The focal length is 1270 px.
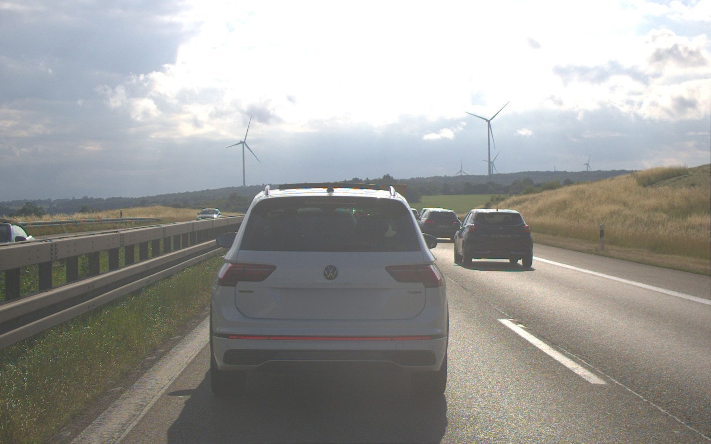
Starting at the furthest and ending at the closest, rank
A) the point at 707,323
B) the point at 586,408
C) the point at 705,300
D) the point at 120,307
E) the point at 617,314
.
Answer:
the point at 705,300 > the point at 617,314 > the point at 707,323 > the point at 120,307 > the point at 586,408

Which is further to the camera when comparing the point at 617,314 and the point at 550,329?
the point at 617,314

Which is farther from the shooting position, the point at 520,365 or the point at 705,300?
the point at 705,300

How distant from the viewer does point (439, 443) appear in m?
8.24

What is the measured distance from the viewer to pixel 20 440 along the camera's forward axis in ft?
25.5

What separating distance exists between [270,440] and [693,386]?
4267 mm

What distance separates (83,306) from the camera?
39.6 feet

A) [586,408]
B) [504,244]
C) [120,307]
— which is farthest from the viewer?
[504,244]

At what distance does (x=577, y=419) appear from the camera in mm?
9134

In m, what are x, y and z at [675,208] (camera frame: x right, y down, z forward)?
(19.49, -0.52, 76.75)

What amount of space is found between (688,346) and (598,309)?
4826 millimetres

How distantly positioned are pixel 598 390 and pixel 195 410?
3.37 m

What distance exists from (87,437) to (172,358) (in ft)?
13.5

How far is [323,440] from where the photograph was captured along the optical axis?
829 centimetres

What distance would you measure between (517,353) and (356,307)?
4533 mm

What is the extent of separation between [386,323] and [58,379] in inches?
96.6

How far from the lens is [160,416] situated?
9087 mm

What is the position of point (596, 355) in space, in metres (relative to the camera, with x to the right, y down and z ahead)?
(2.49, 1.41, 13.00)

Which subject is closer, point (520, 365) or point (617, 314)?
point (520, 365)

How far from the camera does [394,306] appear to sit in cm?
892

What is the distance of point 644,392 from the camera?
10.5 m

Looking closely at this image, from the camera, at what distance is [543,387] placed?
1061 centimetres

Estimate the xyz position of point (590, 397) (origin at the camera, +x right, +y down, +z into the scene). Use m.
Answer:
(1.87, 1.41, 10.03)
